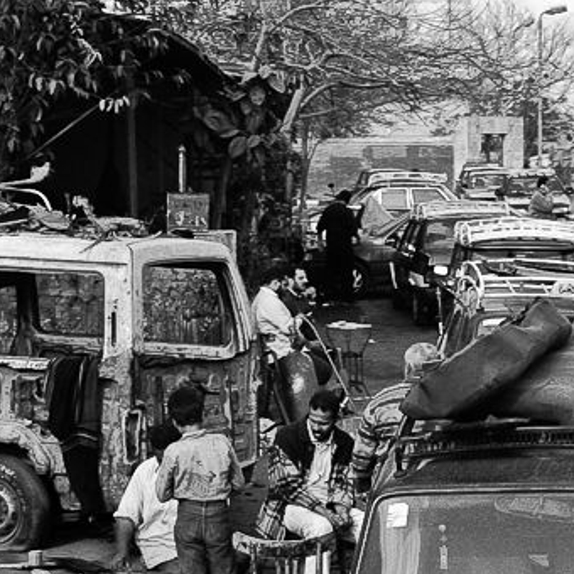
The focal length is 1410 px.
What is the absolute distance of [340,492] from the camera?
786cm

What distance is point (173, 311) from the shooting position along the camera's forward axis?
41.2 ft

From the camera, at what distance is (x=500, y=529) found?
532 cm

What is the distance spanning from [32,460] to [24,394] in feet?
1.50

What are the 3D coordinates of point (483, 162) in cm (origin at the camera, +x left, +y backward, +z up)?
(-711, -5130, 449)

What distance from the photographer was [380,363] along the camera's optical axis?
1702 centimetres

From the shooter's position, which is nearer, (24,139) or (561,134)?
(24,139)

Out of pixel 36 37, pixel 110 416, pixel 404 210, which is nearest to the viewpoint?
pixel 110 416

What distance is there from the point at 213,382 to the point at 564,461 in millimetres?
3910

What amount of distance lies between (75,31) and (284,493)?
234 inches

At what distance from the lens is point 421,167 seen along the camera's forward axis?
47.4 meters

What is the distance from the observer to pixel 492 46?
79.9 feet

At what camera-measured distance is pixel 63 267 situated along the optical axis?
8.66 meters

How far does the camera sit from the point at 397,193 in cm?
2980

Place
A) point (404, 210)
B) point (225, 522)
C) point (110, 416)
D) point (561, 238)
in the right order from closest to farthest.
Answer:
point (225, 522) < point (110, 416) < point (561, 238) < point (404, 210)

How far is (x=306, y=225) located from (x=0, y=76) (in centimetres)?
1639

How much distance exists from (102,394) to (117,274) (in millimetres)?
737

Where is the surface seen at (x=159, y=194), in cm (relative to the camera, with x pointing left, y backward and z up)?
(173, -1907, 125)

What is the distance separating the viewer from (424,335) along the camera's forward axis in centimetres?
1914

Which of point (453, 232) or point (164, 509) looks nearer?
point (164, 509)

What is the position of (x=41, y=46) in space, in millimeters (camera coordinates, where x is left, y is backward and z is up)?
(2137, -12163, 2094)

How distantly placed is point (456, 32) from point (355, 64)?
7.78 feet

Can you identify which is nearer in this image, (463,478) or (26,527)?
(463,478)
